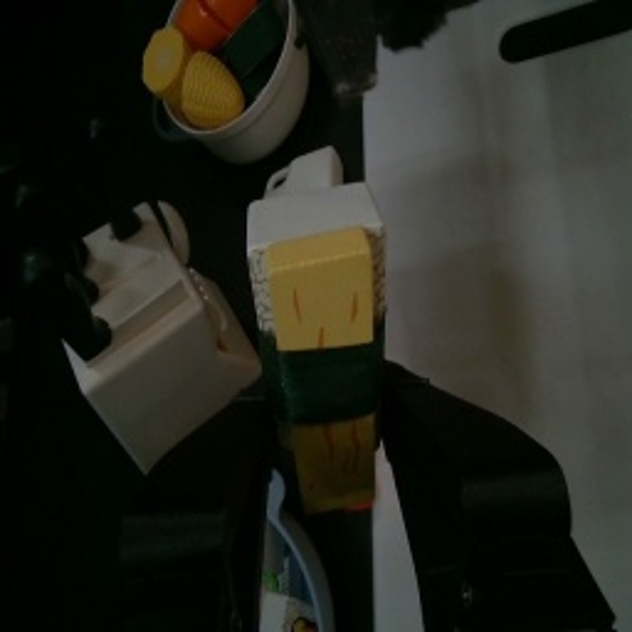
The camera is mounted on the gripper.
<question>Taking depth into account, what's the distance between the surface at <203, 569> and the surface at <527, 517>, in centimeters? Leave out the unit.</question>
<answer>6.0</answer>
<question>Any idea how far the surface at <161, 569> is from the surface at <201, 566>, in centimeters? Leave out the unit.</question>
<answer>0.7</answer>
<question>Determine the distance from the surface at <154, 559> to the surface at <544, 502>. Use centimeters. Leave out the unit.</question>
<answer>7.3</answer>
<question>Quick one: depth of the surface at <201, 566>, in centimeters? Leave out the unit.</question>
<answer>7.0</answer>
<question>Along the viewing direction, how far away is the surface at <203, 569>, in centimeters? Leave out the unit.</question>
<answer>7.0</answer>
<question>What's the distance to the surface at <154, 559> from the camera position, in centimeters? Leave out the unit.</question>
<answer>6.9</answer>
